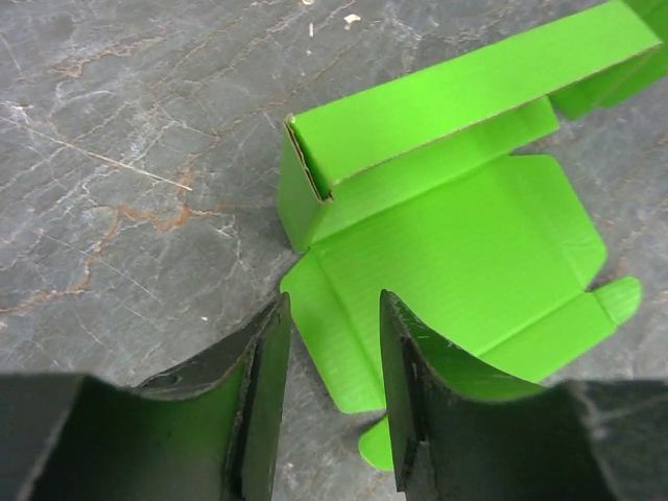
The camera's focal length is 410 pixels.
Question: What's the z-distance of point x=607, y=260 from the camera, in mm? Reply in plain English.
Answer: I'd say 212 millimetres.

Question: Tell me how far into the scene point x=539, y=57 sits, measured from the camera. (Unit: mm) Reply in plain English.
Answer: The camera is 124 millimetres from point x=539, y=57.

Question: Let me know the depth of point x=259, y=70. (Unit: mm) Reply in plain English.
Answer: Approximately 197 millimetres.

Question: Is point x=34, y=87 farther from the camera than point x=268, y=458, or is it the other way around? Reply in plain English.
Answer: Point x=34, y=87 is farther.

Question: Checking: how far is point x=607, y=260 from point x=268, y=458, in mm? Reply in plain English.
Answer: Close to 198 millimetres.

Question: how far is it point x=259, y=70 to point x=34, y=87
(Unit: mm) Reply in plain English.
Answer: Roughly 98 millimetres.

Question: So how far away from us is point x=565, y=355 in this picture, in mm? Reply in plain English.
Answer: 195 millimetres from the camera.

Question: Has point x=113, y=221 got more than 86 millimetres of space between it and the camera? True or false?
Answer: True

